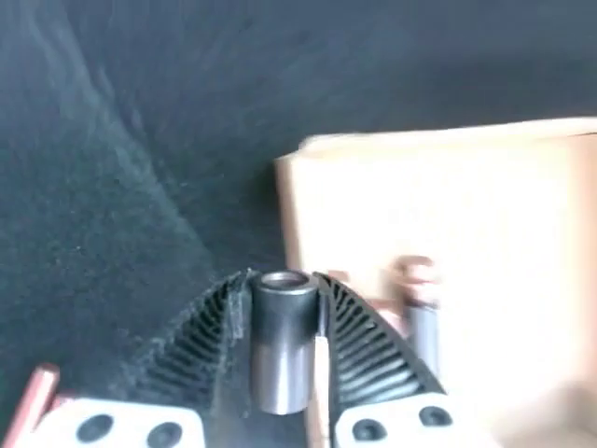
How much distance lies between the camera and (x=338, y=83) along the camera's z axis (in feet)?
0.67

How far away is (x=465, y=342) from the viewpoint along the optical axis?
0.23m

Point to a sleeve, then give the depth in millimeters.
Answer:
(283,356), 119 millimeters

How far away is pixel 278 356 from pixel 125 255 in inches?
3.85

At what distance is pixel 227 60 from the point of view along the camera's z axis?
0.624 feet

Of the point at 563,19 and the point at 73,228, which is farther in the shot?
the point at 563,19

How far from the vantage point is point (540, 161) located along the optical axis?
0.23 metres

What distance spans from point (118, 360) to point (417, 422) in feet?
0.49

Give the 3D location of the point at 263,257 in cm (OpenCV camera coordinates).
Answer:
(-1.4, 1.9, 20.0)

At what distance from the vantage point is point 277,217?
20.1cm

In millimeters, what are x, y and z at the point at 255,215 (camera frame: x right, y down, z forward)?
(-18, -1, 198)

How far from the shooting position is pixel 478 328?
0.751 feet

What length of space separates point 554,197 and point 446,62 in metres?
0.10

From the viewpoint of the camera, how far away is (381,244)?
21.2 cm

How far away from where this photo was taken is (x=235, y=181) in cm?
19.5

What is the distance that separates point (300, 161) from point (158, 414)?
141 mm

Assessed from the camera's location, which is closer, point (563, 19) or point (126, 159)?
point (126, 159)

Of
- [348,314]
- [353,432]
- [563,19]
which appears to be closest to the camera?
[353,432]
